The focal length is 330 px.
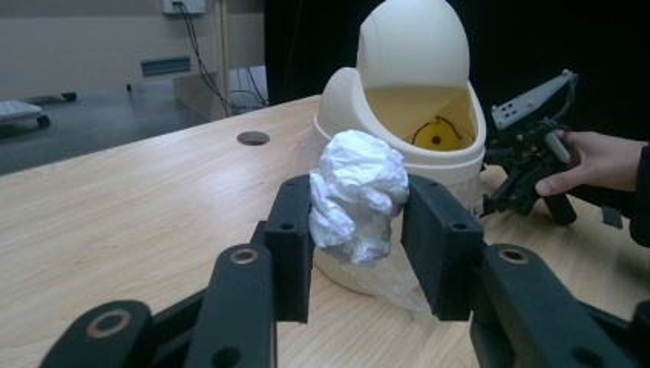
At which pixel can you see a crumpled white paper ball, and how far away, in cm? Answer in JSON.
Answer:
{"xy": [356, 193], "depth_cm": 9.3}

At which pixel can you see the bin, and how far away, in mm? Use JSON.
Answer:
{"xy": [407, 100], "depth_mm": 239}

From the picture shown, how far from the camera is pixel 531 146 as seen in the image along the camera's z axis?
35.0cm

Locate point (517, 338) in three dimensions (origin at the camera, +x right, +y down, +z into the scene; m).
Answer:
(0.031, 0.025, 0.053)

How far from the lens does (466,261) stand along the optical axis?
0.244ft

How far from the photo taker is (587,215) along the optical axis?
1.434 ft

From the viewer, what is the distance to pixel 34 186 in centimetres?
36.4

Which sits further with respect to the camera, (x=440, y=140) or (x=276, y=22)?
(x=276, y=22)

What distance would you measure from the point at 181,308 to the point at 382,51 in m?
0.196

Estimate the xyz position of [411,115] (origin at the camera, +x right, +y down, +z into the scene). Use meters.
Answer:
(0.068, -0.054, 0.261)

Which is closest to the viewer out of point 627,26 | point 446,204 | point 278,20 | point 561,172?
point 446,204

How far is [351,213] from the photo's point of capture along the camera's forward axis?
0.313 ft

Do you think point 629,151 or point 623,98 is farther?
point 623,98

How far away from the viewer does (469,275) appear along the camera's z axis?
74 mm

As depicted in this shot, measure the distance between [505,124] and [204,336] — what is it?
37.5 centimetres

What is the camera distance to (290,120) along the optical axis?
588 millimetres

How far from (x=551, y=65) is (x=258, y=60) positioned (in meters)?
1.405

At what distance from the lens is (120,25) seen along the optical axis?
1.285 m

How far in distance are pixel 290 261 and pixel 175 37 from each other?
165.4 centimetres
